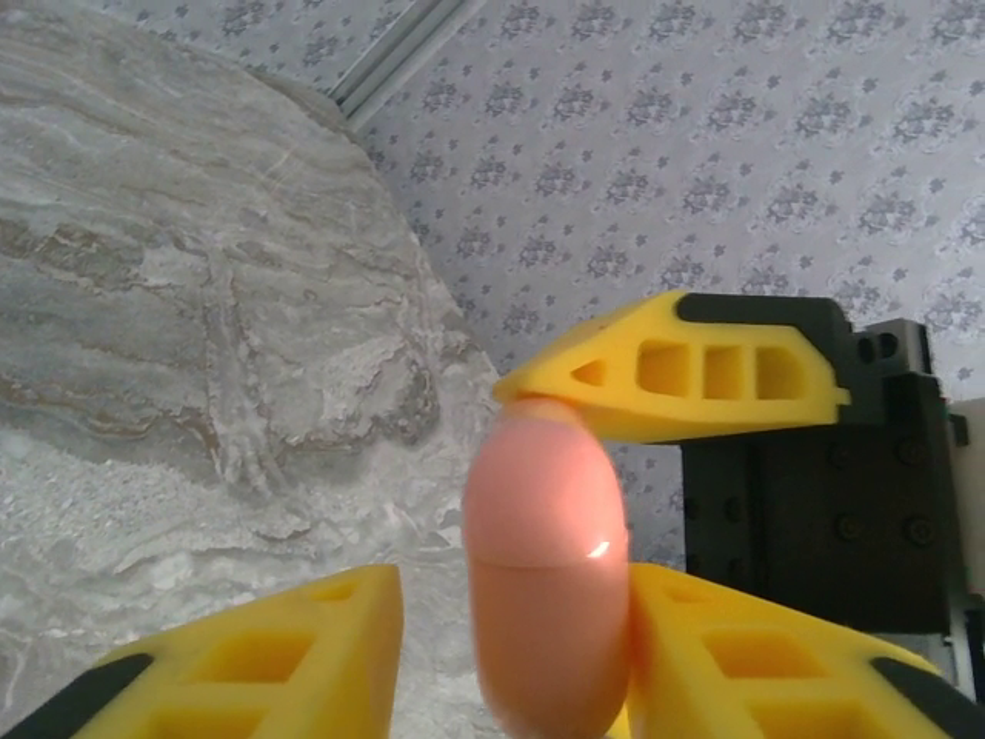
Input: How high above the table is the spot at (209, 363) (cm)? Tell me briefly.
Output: It's 0.0 cm up.
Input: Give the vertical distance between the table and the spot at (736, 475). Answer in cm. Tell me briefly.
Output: It's 27.7 cm up.
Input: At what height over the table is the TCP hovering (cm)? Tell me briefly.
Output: I'd estimate 24.9 cm.
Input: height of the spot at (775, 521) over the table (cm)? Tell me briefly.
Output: It's 27.9 cm up.
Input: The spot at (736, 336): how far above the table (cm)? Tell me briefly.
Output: It's 29.4 cm up.
